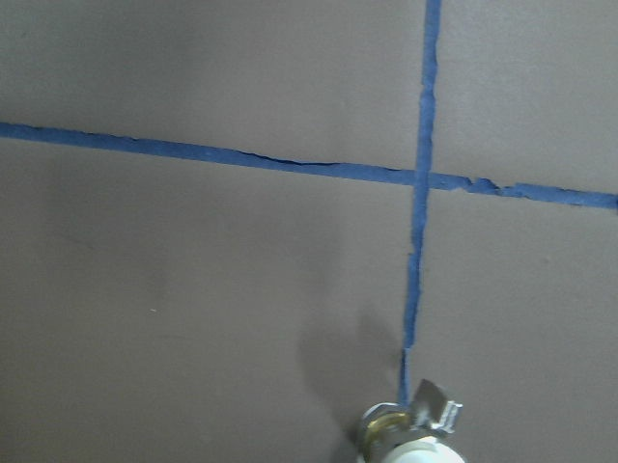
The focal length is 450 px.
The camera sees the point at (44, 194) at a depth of 11.1 inches.
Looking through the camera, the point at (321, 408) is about 10.6 inches away.
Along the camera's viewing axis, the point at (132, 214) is 11.1 inches out.
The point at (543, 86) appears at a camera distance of 11.5 inches.
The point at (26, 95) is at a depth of 11.4 inches.
